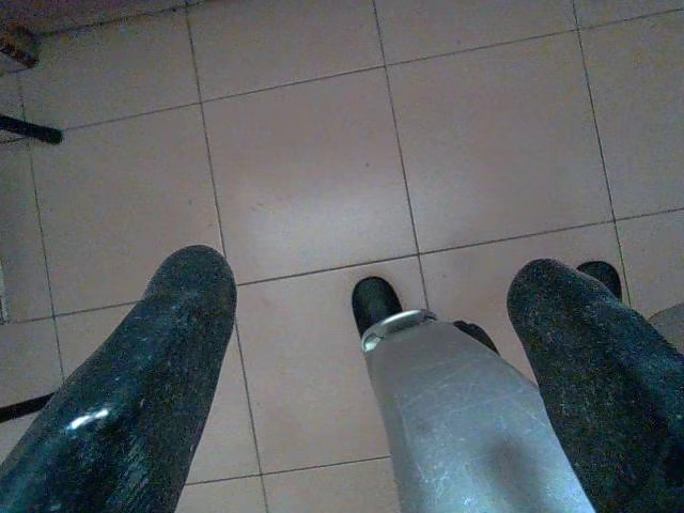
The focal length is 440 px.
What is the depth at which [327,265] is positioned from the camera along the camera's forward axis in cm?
64.6

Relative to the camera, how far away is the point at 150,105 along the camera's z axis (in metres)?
0.66

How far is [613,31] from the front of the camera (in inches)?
24.67

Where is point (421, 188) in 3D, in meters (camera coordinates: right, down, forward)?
(0.113, -0.102, 0.639)

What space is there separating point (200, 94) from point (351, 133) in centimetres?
24.1

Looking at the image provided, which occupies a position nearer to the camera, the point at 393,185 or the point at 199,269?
the point at 199,269

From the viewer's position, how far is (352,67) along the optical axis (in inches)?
25.46

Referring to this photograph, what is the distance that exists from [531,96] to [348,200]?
1.021 feet

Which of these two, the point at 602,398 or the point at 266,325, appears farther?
the point at 266,325

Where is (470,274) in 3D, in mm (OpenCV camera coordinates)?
(184, 25, 633)

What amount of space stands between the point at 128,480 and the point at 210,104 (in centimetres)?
68.1

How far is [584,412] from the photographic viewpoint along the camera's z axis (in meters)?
0.07

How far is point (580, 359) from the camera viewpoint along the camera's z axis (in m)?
0.07

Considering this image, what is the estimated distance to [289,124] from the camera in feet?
2.14

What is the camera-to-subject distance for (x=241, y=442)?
0.65 m

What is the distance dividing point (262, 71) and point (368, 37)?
16.8cm

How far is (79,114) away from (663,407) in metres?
0.80

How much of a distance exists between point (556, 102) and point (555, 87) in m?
0.02

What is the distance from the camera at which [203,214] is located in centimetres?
65.7

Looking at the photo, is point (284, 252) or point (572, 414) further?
point (284, 252)

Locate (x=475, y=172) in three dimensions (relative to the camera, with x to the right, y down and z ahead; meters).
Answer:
(0.191, -0.125, 0.635)
